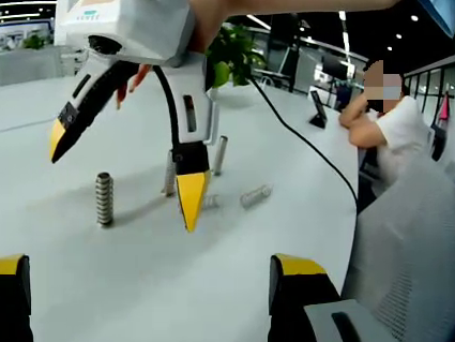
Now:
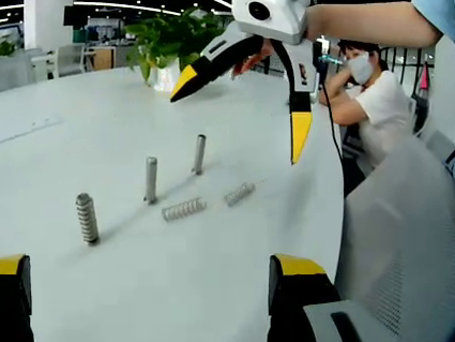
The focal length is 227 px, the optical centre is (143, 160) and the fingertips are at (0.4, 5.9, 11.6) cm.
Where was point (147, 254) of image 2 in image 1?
[159, 242]
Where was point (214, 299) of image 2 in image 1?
[221, 295]
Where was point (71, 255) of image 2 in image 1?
[84, 235]
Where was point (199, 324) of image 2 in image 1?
[203, 318]
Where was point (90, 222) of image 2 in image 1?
[107, 203]
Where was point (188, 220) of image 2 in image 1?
[202, 216]
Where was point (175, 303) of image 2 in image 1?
[181, 294]
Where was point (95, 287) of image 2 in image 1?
[104, 268]
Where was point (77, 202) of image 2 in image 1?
[97, 180]
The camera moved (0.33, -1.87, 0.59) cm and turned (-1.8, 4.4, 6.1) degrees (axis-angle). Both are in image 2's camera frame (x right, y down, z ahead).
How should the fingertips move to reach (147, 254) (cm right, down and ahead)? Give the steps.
Match in image 1: (159, 242)
Lens distortion: too large to triangulate
Estimated depth ≈ 20.1 cm
Right of the camera ≈ 0.3 cm
Down from the camera ≈ 8.8 cm
Offset = (right, down, depth) - fingertips = (0.3, 8.8, 20.1) - (0.4, 5.9, 11.6) = (-0.1, 2.9, 8.5) cm
Is that point where the fingertips would close? no
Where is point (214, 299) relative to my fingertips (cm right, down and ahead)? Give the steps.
Match in image 1: (221, 295)
Lens distortion: too large to triangulate
Estimated depth ≈ 15.6 cm
Right of the camera ≈ 5.9 cm
Down from the camera ≈ 11.5 cm
Offset = (right, down, depth) - fingertips = (5.9, 11.5, 15.6) - (0.4, 5.9, 11.6) = (5.5, 5.6, 4.0) cm
Is that point where the fingertips would close? no
